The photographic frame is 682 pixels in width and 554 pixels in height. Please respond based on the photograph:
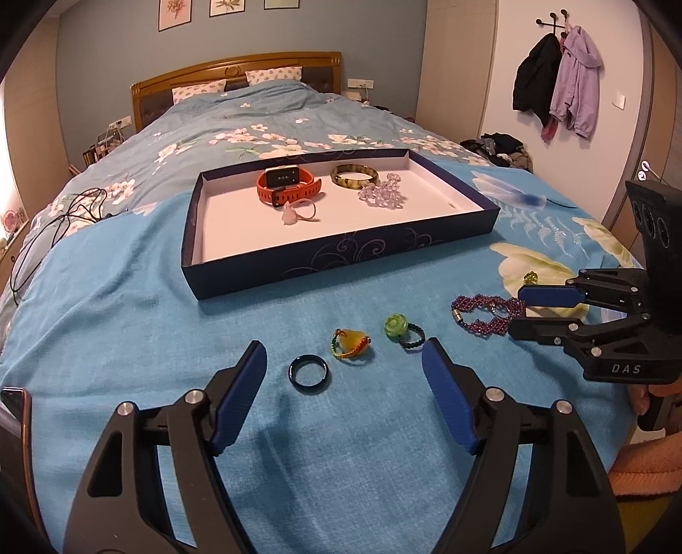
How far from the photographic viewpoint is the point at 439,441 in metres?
0.110

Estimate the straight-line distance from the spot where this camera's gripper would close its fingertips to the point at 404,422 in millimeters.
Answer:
55

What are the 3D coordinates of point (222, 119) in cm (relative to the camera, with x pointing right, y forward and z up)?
(-55.4, 94.8, 70.6)

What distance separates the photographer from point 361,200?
28.3cm

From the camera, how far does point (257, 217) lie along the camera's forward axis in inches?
9.75

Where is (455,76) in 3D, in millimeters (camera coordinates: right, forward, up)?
(951, 1618, 1699)

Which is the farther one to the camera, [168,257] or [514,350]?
[168,257]

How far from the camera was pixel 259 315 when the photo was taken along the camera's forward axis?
16.5 centimetres

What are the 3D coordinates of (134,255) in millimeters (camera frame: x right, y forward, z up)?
(-200, 191, 18)

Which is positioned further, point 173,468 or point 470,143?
point 470,143

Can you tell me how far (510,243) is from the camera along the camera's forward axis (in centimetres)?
24.6

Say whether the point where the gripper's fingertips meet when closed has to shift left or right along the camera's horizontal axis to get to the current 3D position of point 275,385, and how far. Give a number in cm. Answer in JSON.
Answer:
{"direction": "left", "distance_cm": 3.7}

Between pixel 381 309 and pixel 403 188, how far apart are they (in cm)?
20.0

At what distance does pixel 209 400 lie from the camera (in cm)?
6.8

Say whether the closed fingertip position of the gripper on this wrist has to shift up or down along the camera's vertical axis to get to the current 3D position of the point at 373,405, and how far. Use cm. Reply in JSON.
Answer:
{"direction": "down", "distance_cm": 3.4}

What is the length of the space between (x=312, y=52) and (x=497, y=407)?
2.433 m

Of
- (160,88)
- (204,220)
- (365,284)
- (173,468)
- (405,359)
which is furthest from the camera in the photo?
(160,88)

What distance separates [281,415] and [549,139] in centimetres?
188.8

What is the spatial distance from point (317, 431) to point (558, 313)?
0.219m

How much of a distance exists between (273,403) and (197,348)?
2.44 inches

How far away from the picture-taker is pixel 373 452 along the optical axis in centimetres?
10.7

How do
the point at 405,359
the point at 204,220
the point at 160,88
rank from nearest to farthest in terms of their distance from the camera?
the point at 405,359 < the point at 204,220 < the point at 160,88

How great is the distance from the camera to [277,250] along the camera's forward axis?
0.557 ft

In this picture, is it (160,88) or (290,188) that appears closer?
(290,188)

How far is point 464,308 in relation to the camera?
179 mm

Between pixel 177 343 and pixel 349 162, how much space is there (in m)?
0.302

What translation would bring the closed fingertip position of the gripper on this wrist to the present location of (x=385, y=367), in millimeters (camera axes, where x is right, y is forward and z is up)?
(24, 13, -19)
